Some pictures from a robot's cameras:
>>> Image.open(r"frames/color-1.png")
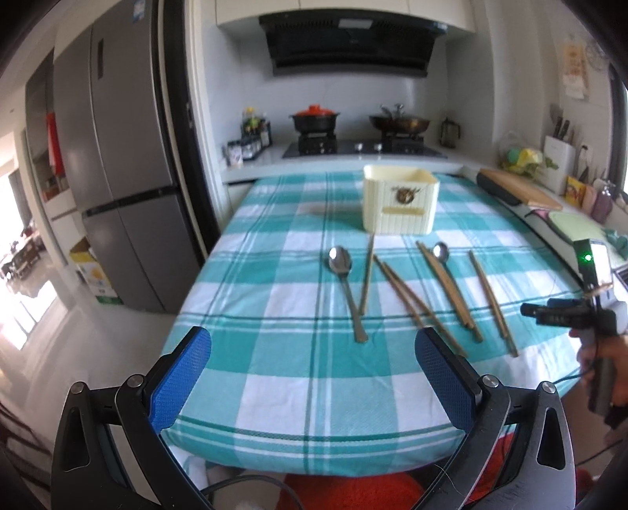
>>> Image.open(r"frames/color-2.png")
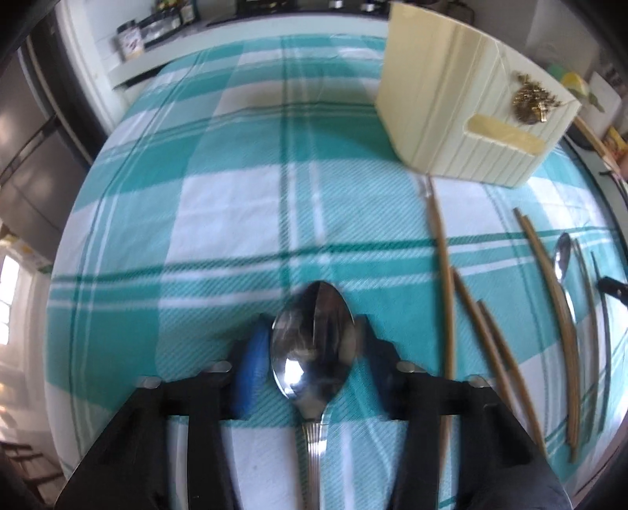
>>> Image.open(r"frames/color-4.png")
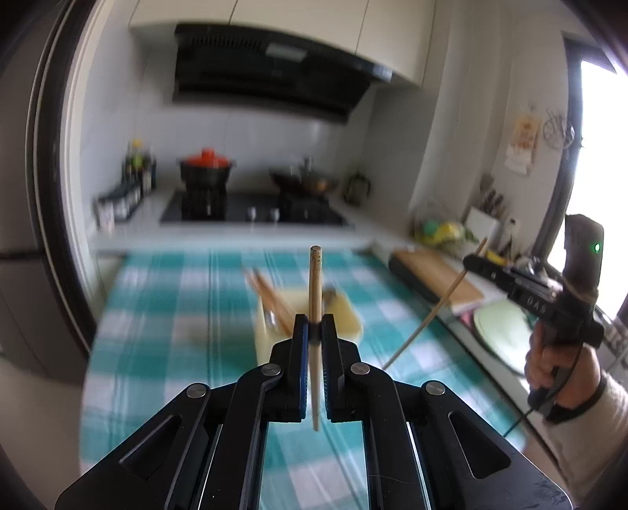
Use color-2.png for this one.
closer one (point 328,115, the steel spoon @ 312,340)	steel spoon @ 312,340
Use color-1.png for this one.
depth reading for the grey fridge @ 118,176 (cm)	81.9
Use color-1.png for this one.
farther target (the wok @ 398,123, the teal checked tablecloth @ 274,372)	wok
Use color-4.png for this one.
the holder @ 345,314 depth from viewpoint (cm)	42.8
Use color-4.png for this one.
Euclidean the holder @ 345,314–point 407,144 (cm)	95.2
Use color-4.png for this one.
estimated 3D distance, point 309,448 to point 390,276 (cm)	64.4
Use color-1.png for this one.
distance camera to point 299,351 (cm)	30.1
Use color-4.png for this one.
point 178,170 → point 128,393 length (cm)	106.4
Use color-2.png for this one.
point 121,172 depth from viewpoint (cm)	18.0
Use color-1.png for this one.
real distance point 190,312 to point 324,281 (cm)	23.4
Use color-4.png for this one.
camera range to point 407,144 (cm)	100.0
